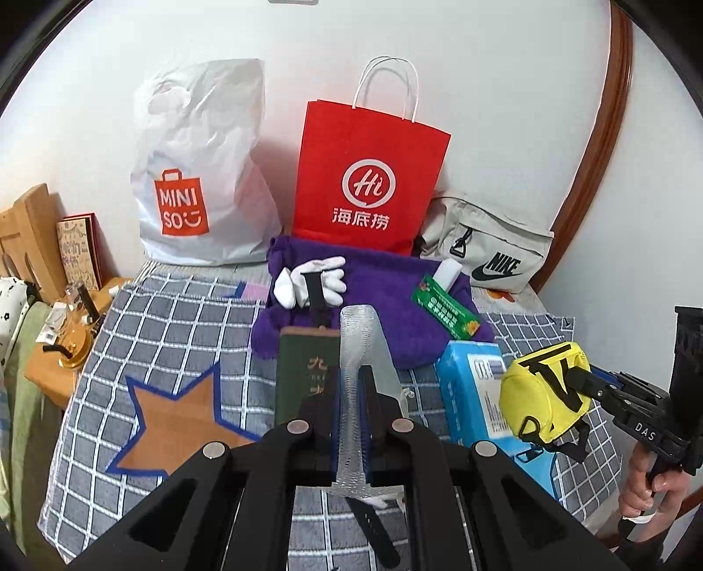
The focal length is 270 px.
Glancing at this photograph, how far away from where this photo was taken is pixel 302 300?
0.362m

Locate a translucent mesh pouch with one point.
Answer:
[358,352]

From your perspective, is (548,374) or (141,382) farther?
(141,382)

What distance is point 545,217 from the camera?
0.589 m

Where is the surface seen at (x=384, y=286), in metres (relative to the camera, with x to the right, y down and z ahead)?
(0.064, -0.031, 0.461)

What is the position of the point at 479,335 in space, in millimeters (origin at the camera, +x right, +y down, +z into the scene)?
(204, 48, 381)

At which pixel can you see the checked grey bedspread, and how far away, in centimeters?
(176,316), 32.6 centimeters

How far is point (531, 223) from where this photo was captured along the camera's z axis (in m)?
0.502

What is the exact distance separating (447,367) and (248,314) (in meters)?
0.277

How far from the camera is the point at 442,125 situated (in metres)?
0.429

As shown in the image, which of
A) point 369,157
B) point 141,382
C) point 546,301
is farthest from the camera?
point 546,301

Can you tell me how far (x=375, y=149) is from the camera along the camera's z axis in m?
0.357

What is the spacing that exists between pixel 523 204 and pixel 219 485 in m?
0.771

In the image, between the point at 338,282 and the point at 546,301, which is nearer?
the point at 338,282

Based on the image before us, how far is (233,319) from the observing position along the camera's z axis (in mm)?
348

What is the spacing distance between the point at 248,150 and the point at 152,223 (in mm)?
193

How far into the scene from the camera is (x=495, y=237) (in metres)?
0.469

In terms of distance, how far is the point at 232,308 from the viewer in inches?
14.24

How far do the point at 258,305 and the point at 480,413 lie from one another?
32.3 centimetres
